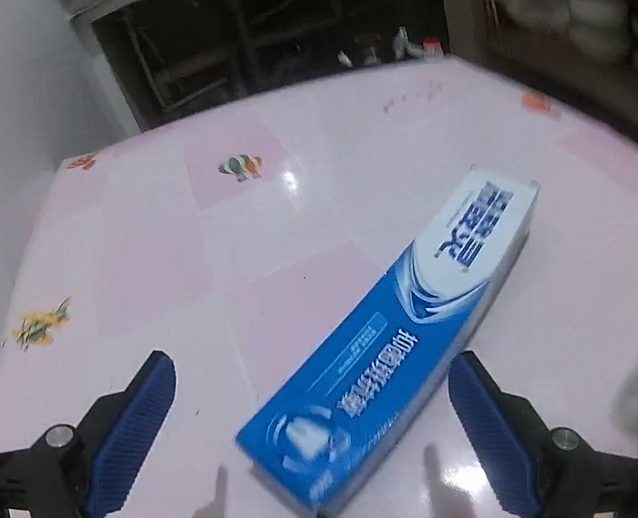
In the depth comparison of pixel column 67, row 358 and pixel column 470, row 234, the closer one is pixel column 470, row 234.
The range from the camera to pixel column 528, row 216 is 8 inches.
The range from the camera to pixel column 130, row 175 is 16 inches.
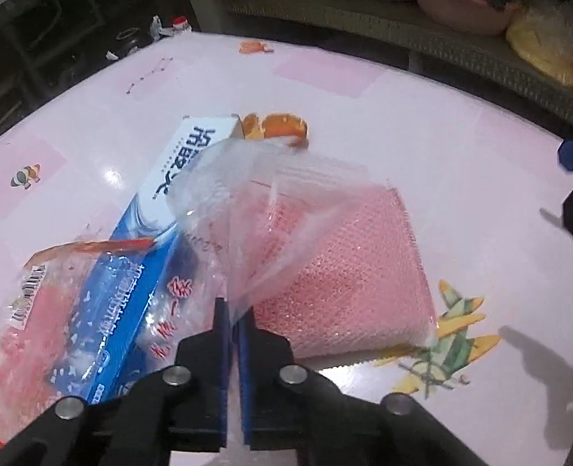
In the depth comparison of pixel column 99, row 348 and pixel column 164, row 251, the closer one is pixel column 99, row 348.
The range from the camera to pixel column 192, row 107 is 12 inches.
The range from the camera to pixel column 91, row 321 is 6 inches.
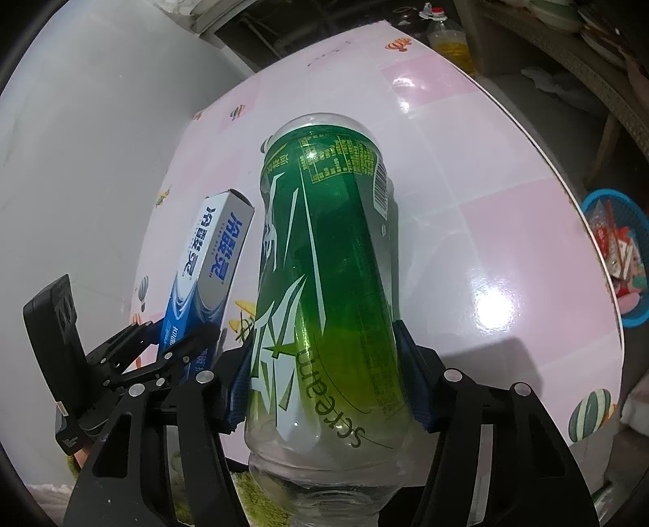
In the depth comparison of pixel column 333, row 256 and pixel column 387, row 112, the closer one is pixel column 333, row 256.
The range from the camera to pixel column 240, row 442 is 6 inches.
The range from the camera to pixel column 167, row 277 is 11 inches.
